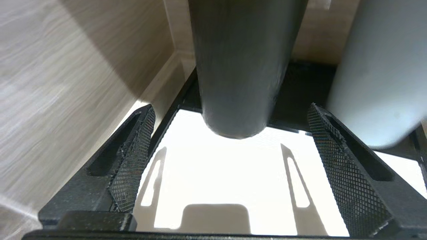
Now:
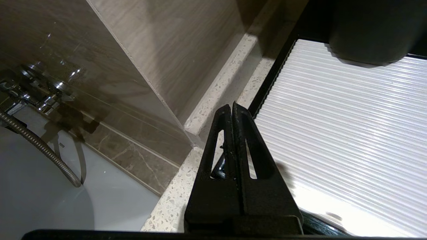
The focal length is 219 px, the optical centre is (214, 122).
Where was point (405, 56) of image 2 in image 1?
[266, 127]
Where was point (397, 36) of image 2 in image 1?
[248, 114]
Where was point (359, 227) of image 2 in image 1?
out of view
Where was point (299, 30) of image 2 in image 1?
[180, 101]
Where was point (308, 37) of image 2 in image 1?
[187, 108]
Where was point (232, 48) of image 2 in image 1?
[120, 116]
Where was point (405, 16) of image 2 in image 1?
[246, 100]
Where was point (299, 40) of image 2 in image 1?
[180, 109]
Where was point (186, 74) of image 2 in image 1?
[45, 158]
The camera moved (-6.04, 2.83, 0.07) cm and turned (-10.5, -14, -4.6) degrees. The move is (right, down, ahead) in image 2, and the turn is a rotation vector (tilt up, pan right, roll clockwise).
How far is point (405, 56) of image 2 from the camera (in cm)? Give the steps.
In image 1: (266, 127)
Lens distortion: small
Without the rotation = (266, 127) rotated by (10.5, 14, 4.6) degrees = (329, 92)
Parallax in x = 329 - 405 = -76 px
Pixels from centre = 329 - 214 = 115 px
Depth = (focal length * move right - pixels from centre * move ahead) / parallax = (219 * (-6.04) - 115 * 0.07) / (-76) = (-1322.76 - 8.05) / (-76) = -1330.81 / (-76) = 17.5 cm
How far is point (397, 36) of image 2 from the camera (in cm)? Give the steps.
In image 1: (248, 114)
Lens distortion: small
Without the rotation = (248, 114) rotated by (10.5, 14, 4.6) degrees = (310, 76)
Parallax in x = 310 - 397 = -87 px
Pixels from centre = 310 - 214 = 96 px
Depth = (focal length * move right - pixels from centre * move ahead) / parallax = (219 * (-6.04) - 96 * 0.07) / (-87) = (-1322.76 - 6.72) / (-87) = -1329.48 / (-87) = 15.3 cm
